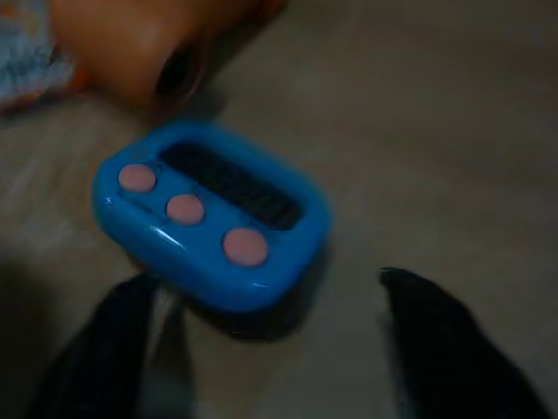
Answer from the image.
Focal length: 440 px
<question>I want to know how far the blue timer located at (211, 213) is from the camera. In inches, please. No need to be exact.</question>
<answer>5 inches</answer>
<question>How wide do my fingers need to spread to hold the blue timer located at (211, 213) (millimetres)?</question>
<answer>64 millimetres</answer>
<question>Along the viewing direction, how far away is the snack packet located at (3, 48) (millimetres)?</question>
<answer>170 millimetres</answer>
